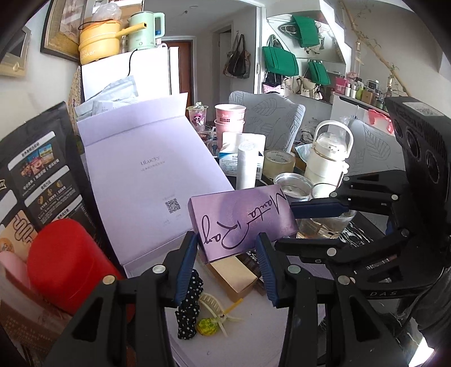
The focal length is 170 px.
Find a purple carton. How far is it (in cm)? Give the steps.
Position in the image: (242, 220)
Edge pixels: (234, 190), (251, 248)
Span in the image = sqrt((251 - 234)^2 + (248 - 190)^2) = 60 px
True span: about 4.8 cm
Depth = focal length * true span / span in the image = 170 * 4.8 / 60 = 13.6 cm
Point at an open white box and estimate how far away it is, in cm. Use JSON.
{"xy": [146, 180], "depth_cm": 25.5}
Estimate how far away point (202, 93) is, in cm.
303.6
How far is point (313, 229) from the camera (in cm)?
24.3
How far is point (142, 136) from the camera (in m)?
0.285
